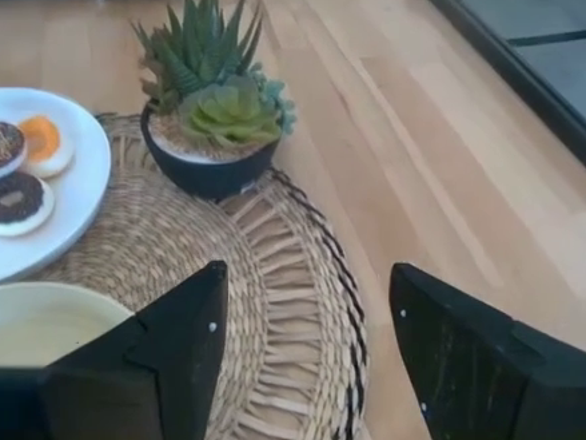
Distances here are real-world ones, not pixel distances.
spatial distance pixel (455, 305) to pixel (148, 158): 33 centimetres
depth reading for pixel (166, 70): 29 centimetres
viewer distance to pixel (383, 431): 26 centimetres
